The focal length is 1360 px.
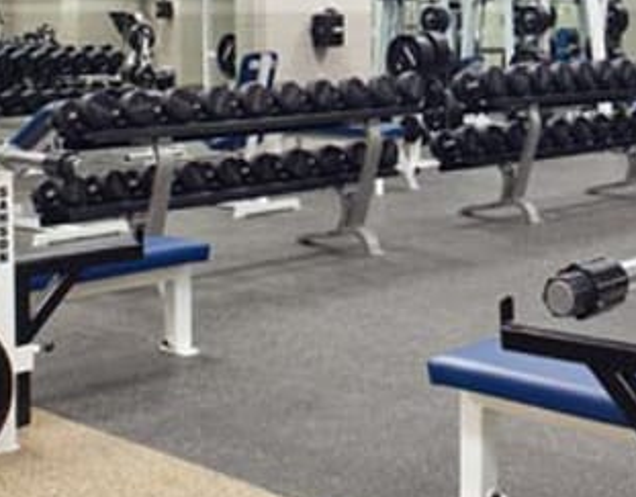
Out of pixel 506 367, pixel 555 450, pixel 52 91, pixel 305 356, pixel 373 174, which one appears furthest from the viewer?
pixel 52 91

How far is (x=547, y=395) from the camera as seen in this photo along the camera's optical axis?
268 centimetres

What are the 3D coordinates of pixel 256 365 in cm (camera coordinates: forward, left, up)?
(427, 19, -36)

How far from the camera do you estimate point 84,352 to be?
14.6ft

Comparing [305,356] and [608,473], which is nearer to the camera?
[608,473]

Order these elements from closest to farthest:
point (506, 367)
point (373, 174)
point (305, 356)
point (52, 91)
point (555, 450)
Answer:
point (506, 367), point (555, 450), point (305, 356), point (373, 174), point (52, 91)

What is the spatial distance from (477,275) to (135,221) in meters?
1.40

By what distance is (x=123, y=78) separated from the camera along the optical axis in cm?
915

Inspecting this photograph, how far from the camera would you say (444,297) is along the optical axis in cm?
518

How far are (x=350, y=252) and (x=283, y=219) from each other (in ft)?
3.57

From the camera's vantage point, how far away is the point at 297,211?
7.45 m

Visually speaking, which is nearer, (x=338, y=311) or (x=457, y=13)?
(x=338, y=311)

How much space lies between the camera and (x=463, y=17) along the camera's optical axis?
31.8 feet

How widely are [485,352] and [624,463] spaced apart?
56 cm

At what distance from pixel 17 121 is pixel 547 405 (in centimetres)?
693

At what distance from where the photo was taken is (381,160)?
6172mm

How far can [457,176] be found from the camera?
8852 millimetres

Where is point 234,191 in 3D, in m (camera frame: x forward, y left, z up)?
(5.70, 0.34, 0.24)

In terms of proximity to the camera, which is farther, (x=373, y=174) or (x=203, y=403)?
(x=373, y=174)

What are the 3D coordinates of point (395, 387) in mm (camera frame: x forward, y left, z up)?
(3959, -226, -404)

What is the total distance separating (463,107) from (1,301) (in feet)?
11.7

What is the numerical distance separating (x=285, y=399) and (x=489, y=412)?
1.07 metres

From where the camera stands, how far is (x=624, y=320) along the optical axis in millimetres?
4763
